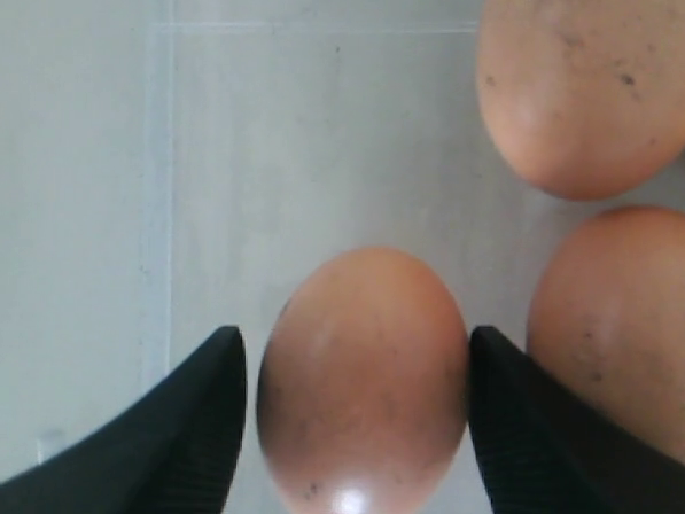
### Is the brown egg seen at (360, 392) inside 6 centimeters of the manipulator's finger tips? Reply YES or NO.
YES

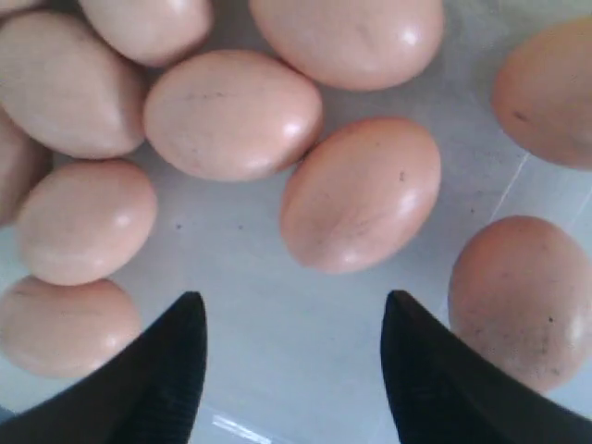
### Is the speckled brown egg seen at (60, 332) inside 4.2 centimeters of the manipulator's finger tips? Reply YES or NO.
NO

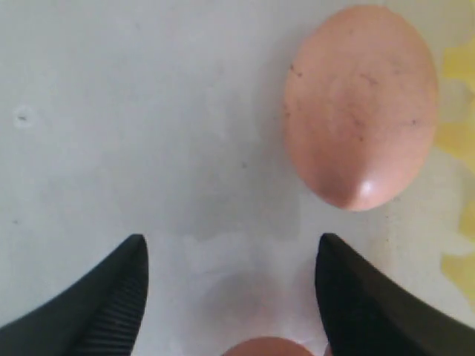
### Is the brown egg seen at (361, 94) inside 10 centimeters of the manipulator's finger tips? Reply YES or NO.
YES

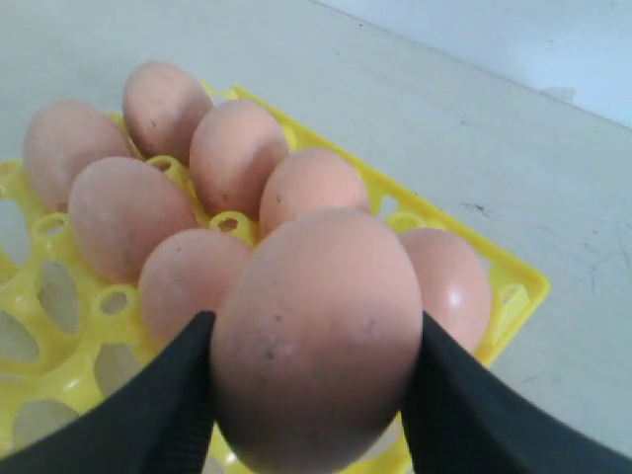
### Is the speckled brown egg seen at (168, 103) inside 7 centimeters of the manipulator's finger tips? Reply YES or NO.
NO

